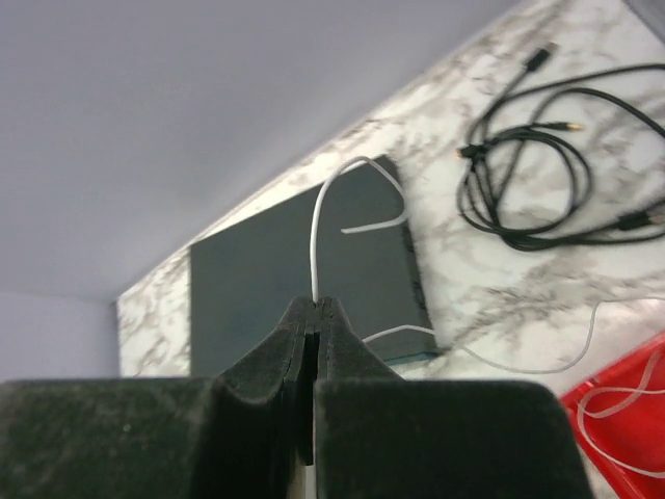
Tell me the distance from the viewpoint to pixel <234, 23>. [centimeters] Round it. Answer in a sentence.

The range from the camera to pixel <234, 23> is 50cm.

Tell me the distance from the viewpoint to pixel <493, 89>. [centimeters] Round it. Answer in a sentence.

The range from the camera to pixel <493, 89> is 57cm.

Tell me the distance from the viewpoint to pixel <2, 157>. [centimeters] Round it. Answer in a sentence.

The range from the camera to pixel <2, 157> is 58cm.

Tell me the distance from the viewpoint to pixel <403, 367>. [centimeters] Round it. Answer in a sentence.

The range from the camera to pixel <403, 367> is 55cm.

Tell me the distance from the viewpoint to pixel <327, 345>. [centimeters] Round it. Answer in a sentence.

The range from the camera to pixel <327, 345> is 9cm.

